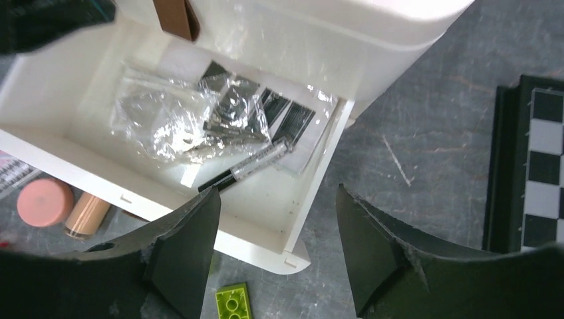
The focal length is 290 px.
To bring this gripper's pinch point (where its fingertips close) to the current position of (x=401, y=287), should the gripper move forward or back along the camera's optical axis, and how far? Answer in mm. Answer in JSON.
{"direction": "back", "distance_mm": 79}

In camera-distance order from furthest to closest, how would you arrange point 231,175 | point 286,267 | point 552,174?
1. point 552,174
2. point 231,175
3. point 286,267

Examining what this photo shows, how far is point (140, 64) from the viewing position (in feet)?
0.89

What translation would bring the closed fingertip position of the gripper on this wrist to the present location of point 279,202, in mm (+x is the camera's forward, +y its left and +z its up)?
(112, 0, -21)

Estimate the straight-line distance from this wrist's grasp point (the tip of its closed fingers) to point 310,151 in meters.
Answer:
0.12

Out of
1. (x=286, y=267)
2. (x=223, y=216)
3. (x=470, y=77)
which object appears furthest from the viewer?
(x=470, y=77)

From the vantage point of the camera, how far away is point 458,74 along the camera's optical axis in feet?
1.20

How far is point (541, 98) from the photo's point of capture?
324 mm

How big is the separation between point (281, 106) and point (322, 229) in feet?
0.53

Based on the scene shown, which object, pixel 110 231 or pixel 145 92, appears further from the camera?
pixel 110 231

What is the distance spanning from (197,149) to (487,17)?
1.334 feet

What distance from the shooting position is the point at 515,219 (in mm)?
308

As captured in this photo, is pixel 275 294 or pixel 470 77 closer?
pixel 275 294

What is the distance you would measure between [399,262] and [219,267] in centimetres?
30.0

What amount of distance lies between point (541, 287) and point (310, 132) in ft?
0.76

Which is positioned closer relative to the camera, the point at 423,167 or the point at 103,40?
the point at 103,40

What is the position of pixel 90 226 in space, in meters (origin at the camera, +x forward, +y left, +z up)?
(0.318, 0.212, -0.074)

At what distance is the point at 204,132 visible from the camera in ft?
0.86

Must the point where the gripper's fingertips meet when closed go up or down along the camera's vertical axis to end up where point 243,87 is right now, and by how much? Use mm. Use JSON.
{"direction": "up", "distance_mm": 85}

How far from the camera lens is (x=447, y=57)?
0.37m

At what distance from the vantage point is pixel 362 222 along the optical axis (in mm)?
102

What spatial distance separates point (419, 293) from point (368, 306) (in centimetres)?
4.0

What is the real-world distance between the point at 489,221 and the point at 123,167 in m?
0.41

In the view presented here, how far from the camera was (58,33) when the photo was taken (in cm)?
16.4

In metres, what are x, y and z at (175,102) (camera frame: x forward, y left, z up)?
(0.264, 0.097, 0.054)

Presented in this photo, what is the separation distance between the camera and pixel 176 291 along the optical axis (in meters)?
0.09

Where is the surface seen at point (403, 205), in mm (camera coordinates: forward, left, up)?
(345, -148, -54)
